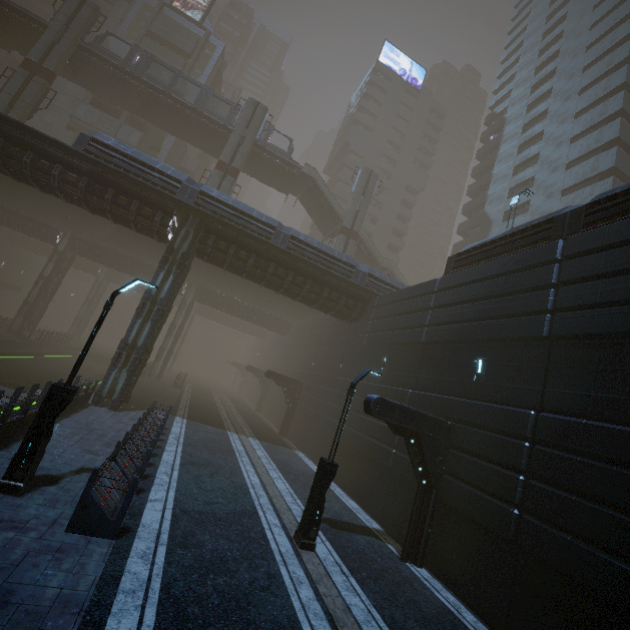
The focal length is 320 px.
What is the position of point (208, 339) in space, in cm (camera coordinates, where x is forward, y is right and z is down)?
(7471, -2471, 553)

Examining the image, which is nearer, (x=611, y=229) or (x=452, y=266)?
(x=611, y=229)

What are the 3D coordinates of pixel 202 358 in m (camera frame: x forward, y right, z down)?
(73.61, -25.71, 9.81)

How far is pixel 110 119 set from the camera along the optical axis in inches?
1495

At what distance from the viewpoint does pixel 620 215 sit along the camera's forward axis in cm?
989

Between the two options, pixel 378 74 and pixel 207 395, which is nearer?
pixel 207 395

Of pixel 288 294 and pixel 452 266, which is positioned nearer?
pixel 452 266

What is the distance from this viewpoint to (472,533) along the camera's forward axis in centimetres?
1009

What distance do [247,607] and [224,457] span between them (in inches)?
398

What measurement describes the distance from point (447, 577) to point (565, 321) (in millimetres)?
8912

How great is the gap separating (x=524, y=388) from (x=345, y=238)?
26.9 meters

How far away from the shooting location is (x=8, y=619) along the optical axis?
456 centimetres

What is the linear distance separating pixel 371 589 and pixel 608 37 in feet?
161

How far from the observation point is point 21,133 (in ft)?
54.9

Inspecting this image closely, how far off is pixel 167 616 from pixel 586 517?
9.16 meters

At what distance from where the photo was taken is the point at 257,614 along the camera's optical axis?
6279 millimetres

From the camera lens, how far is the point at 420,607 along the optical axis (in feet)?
27.9

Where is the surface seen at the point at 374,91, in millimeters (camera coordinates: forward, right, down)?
(57047, 10560, -39983)

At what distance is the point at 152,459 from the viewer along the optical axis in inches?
488

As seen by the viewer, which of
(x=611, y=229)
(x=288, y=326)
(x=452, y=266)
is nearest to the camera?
(x=611, y=229)

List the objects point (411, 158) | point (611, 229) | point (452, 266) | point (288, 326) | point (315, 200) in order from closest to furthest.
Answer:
point (611, 229) → point (452, 266) → point (315, 200) → point (288, 326) → point (411, 158)

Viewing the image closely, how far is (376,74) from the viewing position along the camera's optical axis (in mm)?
59081

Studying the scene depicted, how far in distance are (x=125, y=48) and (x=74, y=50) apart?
1766 cm
